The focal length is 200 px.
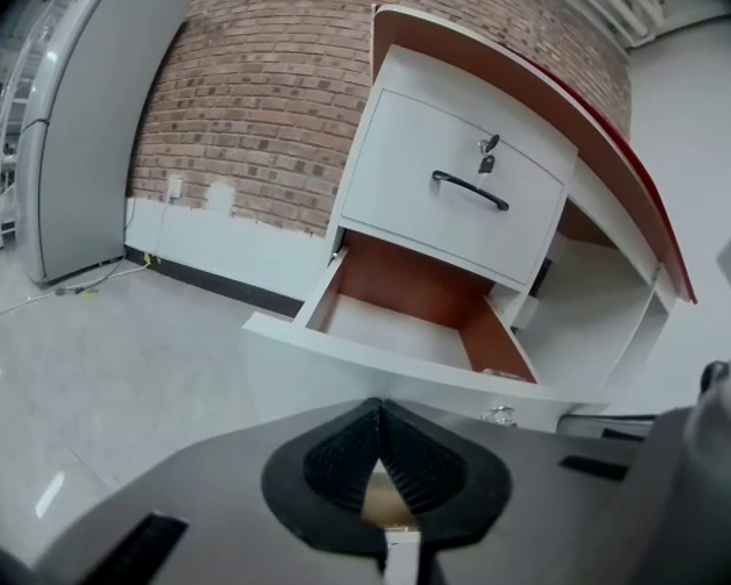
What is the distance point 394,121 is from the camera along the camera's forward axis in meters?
0.210

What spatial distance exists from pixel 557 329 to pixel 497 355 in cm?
61.6

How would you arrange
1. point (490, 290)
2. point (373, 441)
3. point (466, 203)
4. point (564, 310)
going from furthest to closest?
point (564, 310)
point (490, 290)
point (466, 203)
point (373, 441)

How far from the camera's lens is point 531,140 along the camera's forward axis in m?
0.202

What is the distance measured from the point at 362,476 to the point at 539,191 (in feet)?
1.249

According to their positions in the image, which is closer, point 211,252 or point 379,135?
point 379,135

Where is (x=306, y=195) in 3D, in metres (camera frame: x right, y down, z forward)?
(-0.232, -0.384, 0.756)

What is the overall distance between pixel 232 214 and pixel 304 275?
424mm

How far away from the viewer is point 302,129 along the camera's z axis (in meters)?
0.667

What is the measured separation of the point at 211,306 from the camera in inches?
29.81

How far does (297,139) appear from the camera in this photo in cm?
68.0

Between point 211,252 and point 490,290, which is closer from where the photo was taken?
point 490,290

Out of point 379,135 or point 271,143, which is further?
point 271,143

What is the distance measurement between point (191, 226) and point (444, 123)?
106.8 cm

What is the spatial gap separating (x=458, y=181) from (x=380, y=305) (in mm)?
253

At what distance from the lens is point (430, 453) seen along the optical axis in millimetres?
64

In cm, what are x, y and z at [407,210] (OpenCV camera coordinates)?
(5.3, -10.5, 24.7)

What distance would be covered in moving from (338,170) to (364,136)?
0.585 m

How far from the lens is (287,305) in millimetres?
843

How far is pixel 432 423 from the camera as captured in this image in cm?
7.5

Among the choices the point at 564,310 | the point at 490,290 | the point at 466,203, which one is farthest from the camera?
the point at 564,310

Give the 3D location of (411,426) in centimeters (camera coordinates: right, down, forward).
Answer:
(1.9, 5.7, 7.5)

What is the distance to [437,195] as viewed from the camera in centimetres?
23.9
